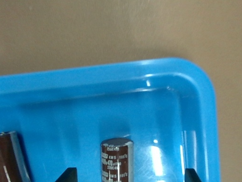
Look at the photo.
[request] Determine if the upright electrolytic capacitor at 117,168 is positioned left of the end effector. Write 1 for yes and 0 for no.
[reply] 1
